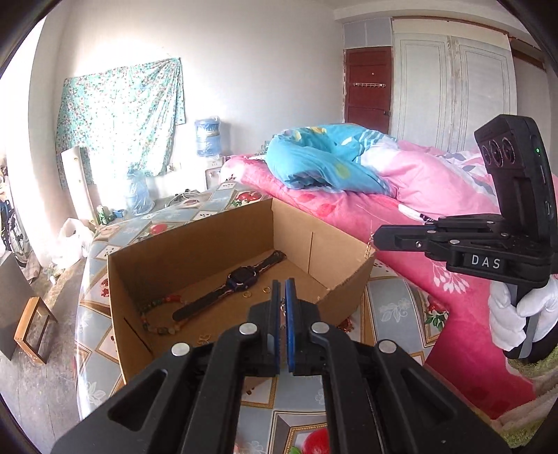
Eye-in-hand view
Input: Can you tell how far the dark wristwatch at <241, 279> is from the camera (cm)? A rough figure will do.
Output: 34 centimetres
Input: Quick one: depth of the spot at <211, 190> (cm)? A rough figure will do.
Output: 72 centimetres
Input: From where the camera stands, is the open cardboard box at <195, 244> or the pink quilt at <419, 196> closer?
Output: the open cardboard box
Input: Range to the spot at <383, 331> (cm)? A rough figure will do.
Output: 26 centimetres
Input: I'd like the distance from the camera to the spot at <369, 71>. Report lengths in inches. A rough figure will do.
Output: 84 inches
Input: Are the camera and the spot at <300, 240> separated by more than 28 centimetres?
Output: yes
